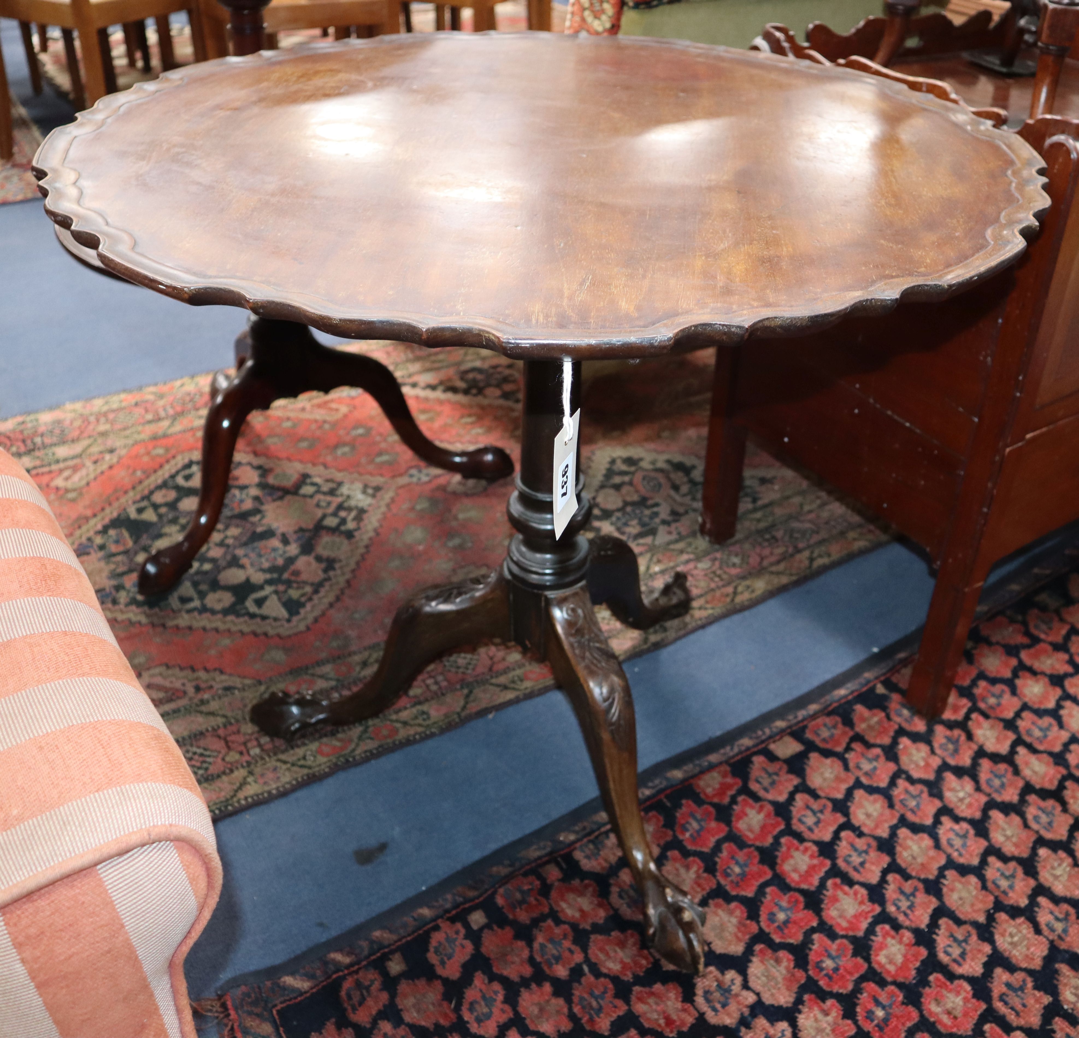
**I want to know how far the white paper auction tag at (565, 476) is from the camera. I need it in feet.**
4 feet.

